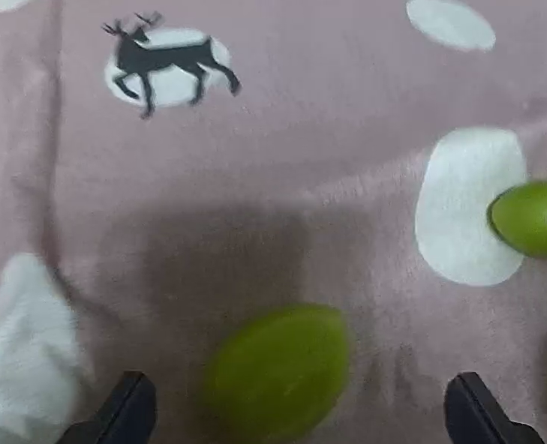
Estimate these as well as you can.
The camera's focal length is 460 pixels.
(1) Give me the range from the camera to the spot at pixel 368,72. [m]
Solution: approximately 0.242m
(2) Estimate how far from the lens the spot at pixel 94,94 is. [m]
Solution: approximately 0.219m
(3) Quick one: the spot at pixel 365,90 nearer the lens than the spot at pixel 492,431? (Y/N)
Solution: N
(4) Estimate depth: the spot at pixel 211,349. [m]
Solution: approximately 0.144m
(5) What's the distance from my viewpoint to the spot at pixel 500,45? [m]
Solution: approximately 0.278m
(6) Please tell me the depth of the spot at pixel 461,55 as seen from the camera. [m]
Solution: approximately 0.263m
(7) What's the distance between the spot at pixel 461,55 and the spot at pixel 368,72? [m]
Solution: approximately 0.074m
(8) The spot at pixel 365,90 is how far from the spot at pixel 211,349? [m]
Solution: approximately 0.156m
